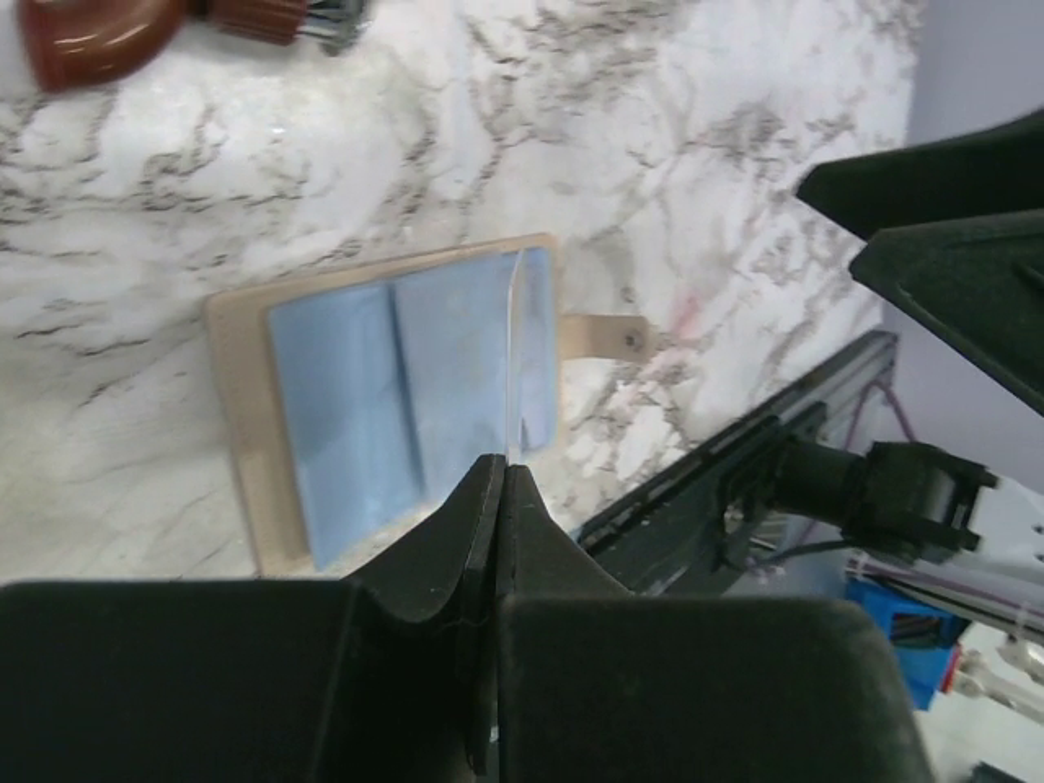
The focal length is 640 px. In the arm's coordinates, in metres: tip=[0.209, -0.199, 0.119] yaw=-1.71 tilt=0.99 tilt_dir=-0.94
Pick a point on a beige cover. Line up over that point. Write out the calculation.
Beige cover: pixel (240, 346)
Where the gripper would land: (291, 407)
Error right in the picture: about -0.013 m
Error up in the picture: about 0.021 m
Picture right, in the arm's axes = (cos(yaw), sin(yaw)) = (cos(-1.71), sin(-1.71)) = (-0.139, -0.990)
Picture up, in the arm's axes = (-sin(yaw), cos(yaw)) = (0.990, -0.139)
Move = error right * picture right + error up * picture up = -0.013 * (-0.139, -0.990) + 0.021 * (0.990, -0.139) = (0.023, 0.010) m
Target = tip + move = (0.209, -0.199) + (0.023, 0.010) = (0.232, -0.189) m
Length of the move = sqrt(0.023^2 + 0.010^2) = 0.025 m
Lined up before the move (within 0.02 m)? 0.025 >= 0.02, so no
